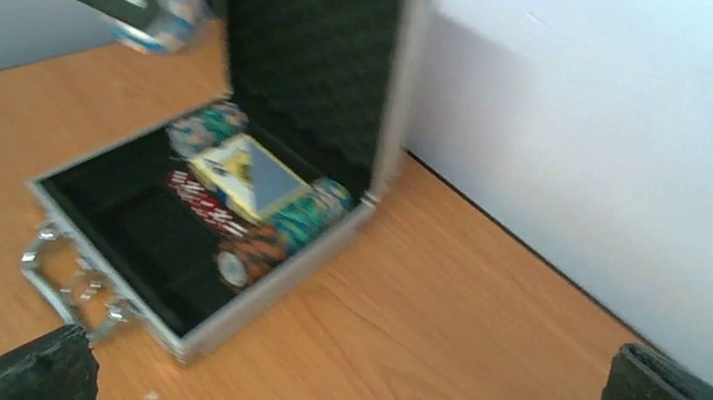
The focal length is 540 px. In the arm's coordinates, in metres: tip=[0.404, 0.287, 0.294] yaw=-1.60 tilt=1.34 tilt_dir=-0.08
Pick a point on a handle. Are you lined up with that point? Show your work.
Handle: pixel (58, 295)
Going straight down, the gripper lands: below the image
Offset right in the image ≈ -0.166 m
Offset up in the image ≈ 0.184 m
Image right, in the arm's axes = (cos(yaw), sin(yaw)) = (cos(-1.60), sin(-1.60)) = (-0.029, -1.000)
Image up, in the arm's axes = (-sin(yaw), cos(yaw)) = (1.000, -0.029)
Move = offset right · image right + offset up · image up = -0.166 · (-0.029, -1.000) + 0.184 · (1.000, -0.029) = (0.189, 0.161) m
New position = tip + move = (0.404, 0.287) + (0.189, 0.161) = (0.593, 0.448) m
Distance to move = √(0.189² + 0.161²) = 0.248 m
Lined up (within 0.02 m)? 0.248 ≥ 0.02, so no
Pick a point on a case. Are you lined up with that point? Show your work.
Case: pixel (325, 7)
Going straight down, the gripper lands: below the image
Offset right in the image ≈ -0.006 m
Offset up in the image ≈ 0.341 m
Image right, in the arm's axes = (cos(yaw), sin(yaw)) = (cos(-1.60), sin(-1.60)) = (-0.029, -1.000)
Image up, in the arm's axes = (-sin(yaw), cos(yaw)) = (1.000, -0.029)
Move = offset right · image right + offset up · image up = -0.006 · (-0.029, -1.000) + 0.341 · (1.000, -0.029) = (0.341, -0.004) m
New position = tip + move = (0.404, 0.287) + (0.341, -0.004) = (0.745, 0.283) m
Distance to move = √(0.341² + (-0.004)²) = 0.341 m
Lined up (within 0.02 m)? 0.341 ≥ 0.02, so no
